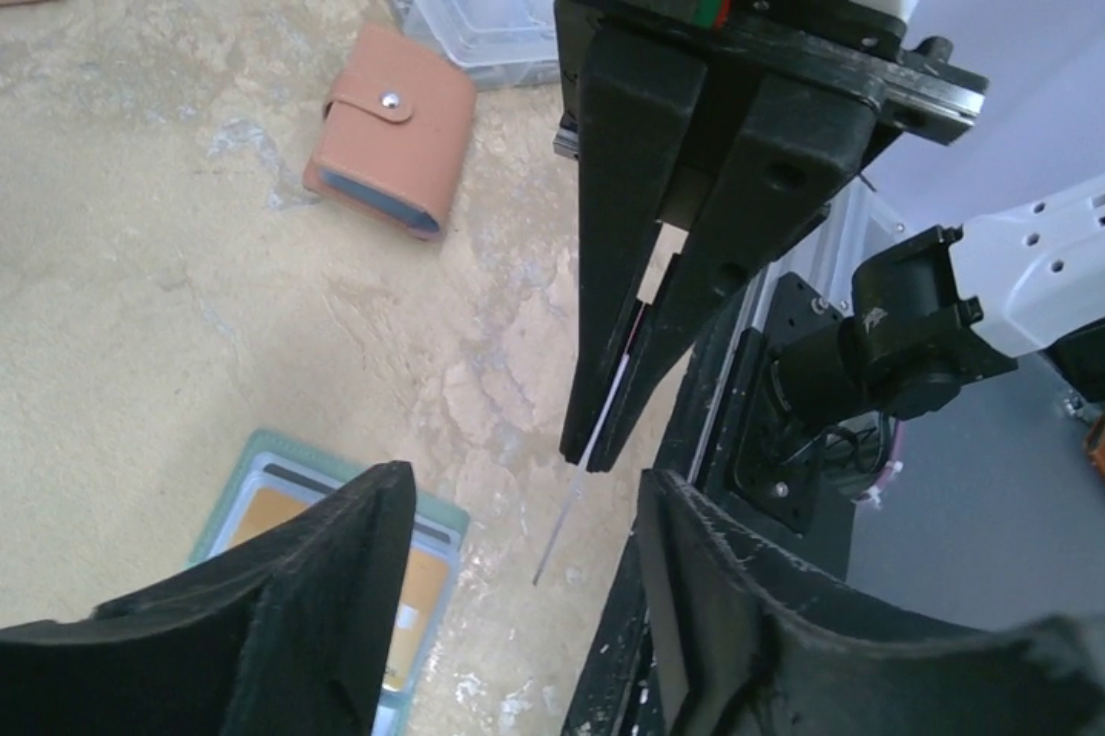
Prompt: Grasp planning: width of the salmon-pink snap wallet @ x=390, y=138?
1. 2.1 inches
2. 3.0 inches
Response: 2. 3.0 inches

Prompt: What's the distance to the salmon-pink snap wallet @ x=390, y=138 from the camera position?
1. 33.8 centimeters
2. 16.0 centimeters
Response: 1. 33.8 centimeters

